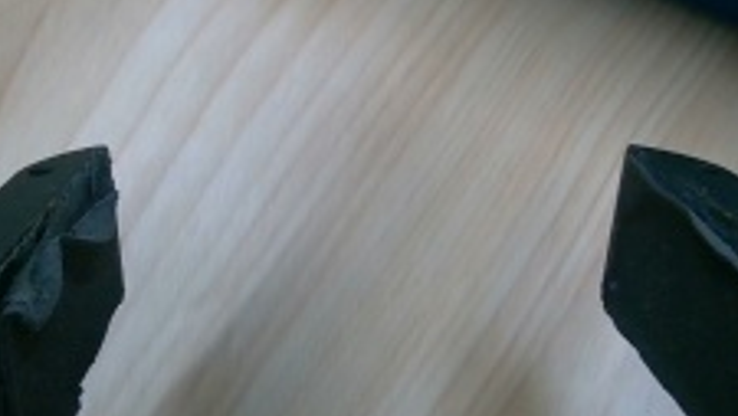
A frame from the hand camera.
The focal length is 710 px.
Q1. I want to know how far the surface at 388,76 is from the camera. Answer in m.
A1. ~0.147 m

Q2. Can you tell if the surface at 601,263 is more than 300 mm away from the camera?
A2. No

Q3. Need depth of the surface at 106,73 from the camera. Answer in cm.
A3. ~14.3 cm

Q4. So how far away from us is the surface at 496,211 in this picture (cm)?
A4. ~13.4 cm

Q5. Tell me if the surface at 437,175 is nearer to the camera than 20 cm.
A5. Yes

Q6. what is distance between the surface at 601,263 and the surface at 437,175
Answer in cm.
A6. ~3.3 cm

